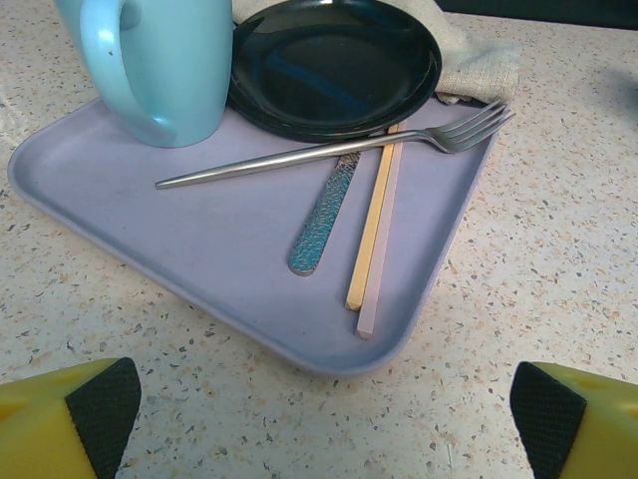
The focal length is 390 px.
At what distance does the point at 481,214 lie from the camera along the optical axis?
229 millimetres

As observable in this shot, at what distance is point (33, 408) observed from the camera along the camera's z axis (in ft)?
0.218

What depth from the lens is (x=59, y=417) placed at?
6.6 cm

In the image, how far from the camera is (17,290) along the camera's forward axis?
17.0cm

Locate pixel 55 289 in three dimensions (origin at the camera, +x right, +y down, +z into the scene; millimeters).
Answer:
(-118, 23, 172)

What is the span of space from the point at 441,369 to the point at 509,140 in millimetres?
187

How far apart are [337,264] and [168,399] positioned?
9.3 centimetres

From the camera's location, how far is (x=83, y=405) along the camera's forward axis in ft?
0.239

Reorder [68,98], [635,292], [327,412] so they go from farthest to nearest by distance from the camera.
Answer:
[68,98] → [635,292] → [327,412]

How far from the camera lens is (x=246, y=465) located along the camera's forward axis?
140mm

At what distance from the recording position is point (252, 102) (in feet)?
0.779

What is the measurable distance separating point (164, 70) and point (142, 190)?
0.063m

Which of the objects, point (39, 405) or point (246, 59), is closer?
point (39, 405)

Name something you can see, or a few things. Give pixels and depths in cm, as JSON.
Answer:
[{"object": "lilac plastic tray", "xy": [199, 259], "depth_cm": 18.5}]

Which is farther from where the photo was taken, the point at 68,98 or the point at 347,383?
the point at 68,98

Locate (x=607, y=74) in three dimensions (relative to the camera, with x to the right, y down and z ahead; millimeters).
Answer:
(267, -152, 355)

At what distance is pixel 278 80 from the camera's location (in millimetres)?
256

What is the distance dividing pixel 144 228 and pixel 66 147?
7.7cm
